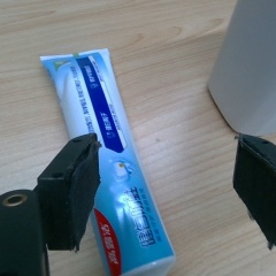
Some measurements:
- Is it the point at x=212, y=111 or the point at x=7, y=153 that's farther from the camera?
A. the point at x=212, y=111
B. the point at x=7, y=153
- A
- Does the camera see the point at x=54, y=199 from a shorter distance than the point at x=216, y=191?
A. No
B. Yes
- B
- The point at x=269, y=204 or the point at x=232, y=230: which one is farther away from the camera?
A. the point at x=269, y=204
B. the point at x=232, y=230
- B
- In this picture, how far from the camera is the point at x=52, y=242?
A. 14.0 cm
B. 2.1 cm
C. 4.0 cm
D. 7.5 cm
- D
